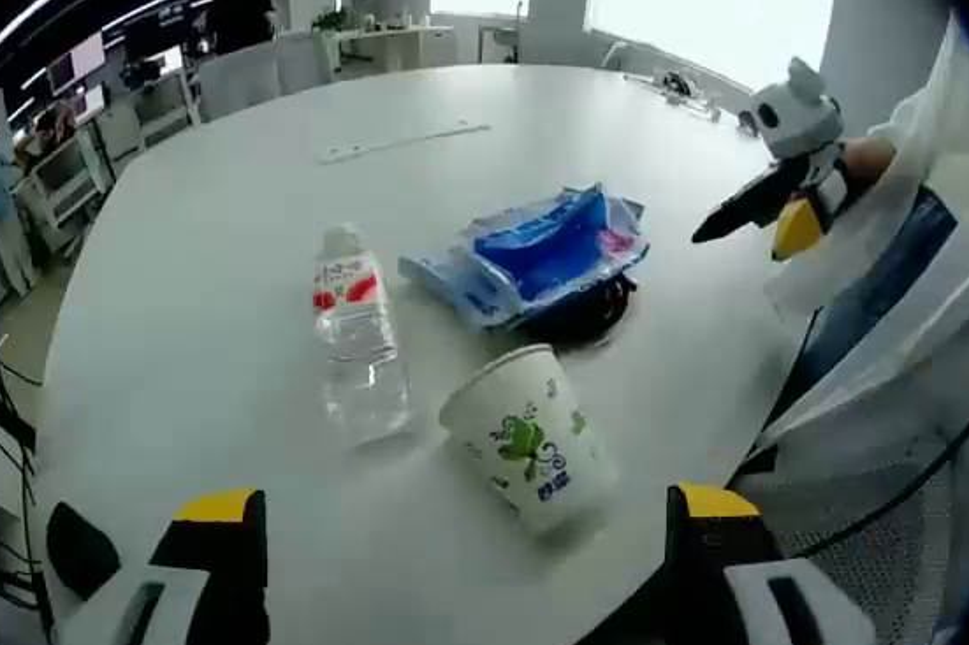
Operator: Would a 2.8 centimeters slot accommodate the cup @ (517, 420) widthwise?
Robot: No
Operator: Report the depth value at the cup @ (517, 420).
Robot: About 16.7 centimeters
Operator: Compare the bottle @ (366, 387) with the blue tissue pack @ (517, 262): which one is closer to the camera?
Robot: The bottle
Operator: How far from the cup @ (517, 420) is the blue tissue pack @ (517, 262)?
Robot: About 12.6 centimeters
